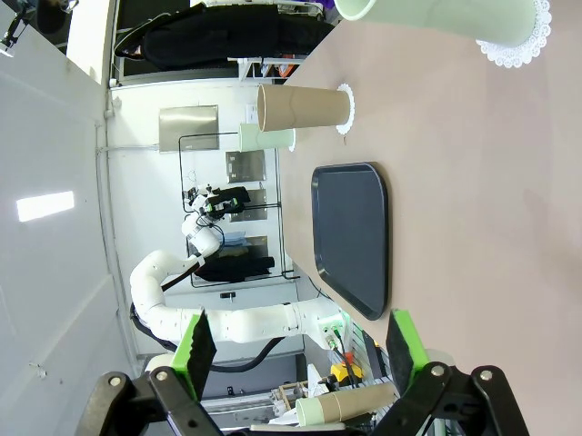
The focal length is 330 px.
Please tell me how long the tan cup located at [285, 106] is. [millimeters]

The actual length of the tan cup located at [285, 106] is close to 166 mm.

distance from camera to the tan cup located at [285, 106] (millimeters)?

The distance between the lens and the tan cup located at [285, 106] is 530 mm.

